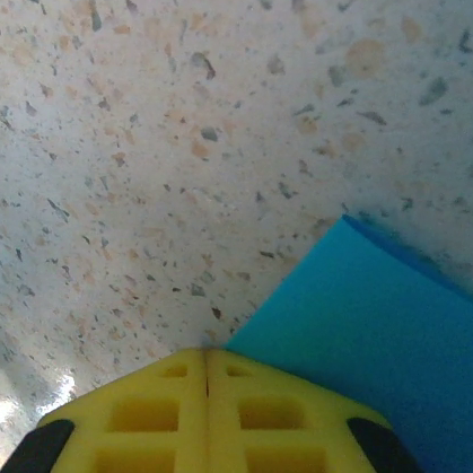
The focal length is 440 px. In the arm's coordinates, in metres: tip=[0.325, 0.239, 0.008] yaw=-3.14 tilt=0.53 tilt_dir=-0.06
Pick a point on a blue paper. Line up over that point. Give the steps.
Blue paper: at (404, 326)
Spot straight below the gripper: (210, 368)
Offset right in the image ≈ 0.034 m
Offset up in the image ≈ 0.028 m
Image right, in the arm's axes = (cos(yaw), sin(yaw)) = (cos(-3.14), sin(-3.14)) = (-1.000, -0.002)
Image up, in the arm's axes = (-sin(yaw), cos(yaw)) = (0.002, -1.000)
Move = offset right × image right + offset up × image up = 0.034 × (-1.000, -0.002) + 0.028 × (0.002, -1.000) = (-0.034, -0.028) m
New position = tip + move = (0.325, 0.239) + (-0.034, -0.028) = (0.291, 0.211) m
Distance to move = √((-0.034)² + (-0.028)²) = 0.044 m
Lined up before the move (within 0.02 m)? 0.044 ≥ 0.02, so no
